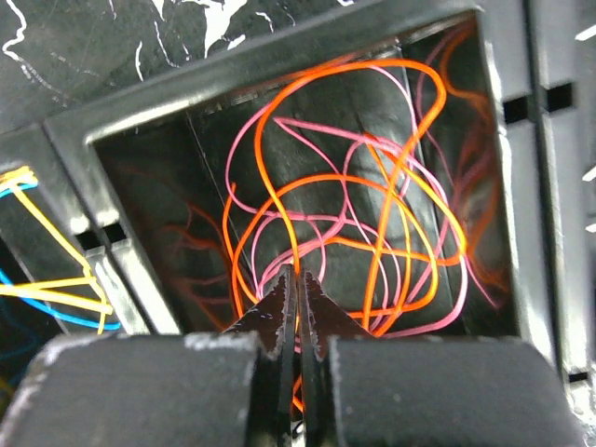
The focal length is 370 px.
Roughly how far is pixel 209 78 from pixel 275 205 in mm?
97

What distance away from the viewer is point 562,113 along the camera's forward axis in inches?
3.44

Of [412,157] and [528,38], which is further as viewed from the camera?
[412,157]

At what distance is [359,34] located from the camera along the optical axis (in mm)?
83

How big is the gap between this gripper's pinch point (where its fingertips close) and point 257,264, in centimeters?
5.0

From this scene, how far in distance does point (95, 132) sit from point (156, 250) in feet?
0.130

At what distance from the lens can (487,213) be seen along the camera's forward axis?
0.112 m

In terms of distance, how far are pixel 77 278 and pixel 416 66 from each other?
0.199 meters

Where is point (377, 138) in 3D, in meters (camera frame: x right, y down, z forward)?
(0.035, -0.041, 0.168)

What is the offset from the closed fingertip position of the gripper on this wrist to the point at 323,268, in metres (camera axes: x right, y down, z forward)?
(0.013, 0.002, 0.042)

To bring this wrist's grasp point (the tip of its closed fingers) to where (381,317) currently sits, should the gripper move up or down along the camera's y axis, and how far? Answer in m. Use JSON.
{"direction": "down", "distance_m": 0.029}

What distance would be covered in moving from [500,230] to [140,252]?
0.106 metres

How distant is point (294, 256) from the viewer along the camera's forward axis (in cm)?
17.1

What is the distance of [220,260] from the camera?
173 mm

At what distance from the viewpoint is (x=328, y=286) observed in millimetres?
195

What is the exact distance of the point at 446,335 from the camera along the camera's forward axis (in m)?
0.197

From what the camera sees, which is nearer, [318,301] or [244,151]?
[318,301]

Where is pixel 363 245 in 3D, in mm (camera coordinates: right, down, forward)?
(31, 9, 184)

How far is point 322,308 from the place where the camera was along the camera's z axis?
98 millimetres

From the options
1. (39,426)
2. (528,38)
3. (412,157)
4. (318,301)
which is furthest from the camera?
(412,157)

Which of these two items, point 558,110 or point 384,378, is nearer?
point 384,378

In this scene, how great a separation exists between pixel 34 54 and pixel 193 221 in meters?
0.106

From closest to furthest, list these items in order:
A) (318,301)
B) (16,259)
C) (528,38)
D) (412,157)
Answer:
1. (528,38)
2. (318,301)
3. (412,157)
4. (16,259)

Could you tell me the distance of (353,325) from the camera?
8.8 cm

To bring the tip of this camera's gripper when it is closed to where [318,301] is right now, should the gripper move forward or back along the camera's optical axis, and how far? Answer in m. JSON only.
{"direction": "back", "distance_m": 0.045}

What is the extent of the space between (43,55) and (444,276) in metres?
0.216

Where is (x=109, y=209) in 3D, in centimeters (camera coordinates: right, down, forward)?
(-5.4, -0.5, 10.2)
